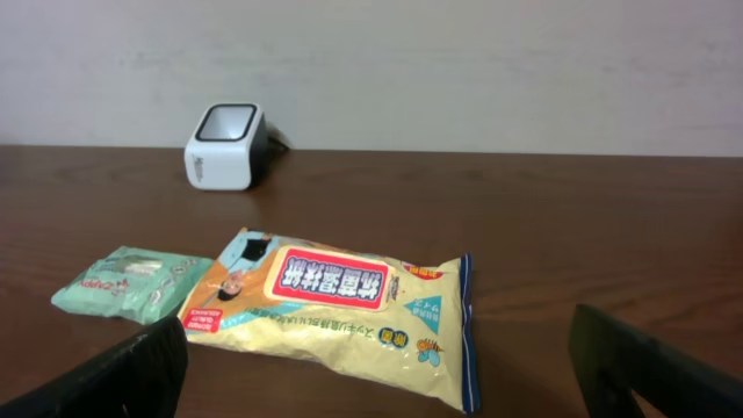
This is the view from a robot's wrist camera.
Along the camera's axes (x right, y up, z backward), how many mm is the yellow pack from the gripper's fingertips in x, in y, and in z? Make each value positive if it lies on that axis's positive side of the fingertips. (-52, -30, -176)
Measured from the gripper fingertips, where does the mint-green packet sit? Use mm and the camera axes x right, y up, z backward, and give x, y, z. (-188, -28, -210)
